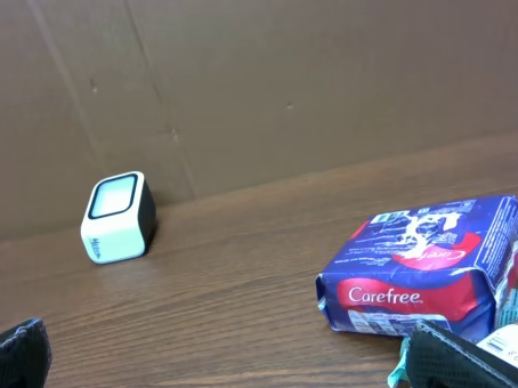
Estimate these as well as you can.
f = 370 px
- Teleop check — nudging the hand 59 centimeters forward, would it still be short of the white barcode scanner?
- No
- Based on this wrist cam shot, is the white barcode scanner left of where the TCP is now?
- Yes
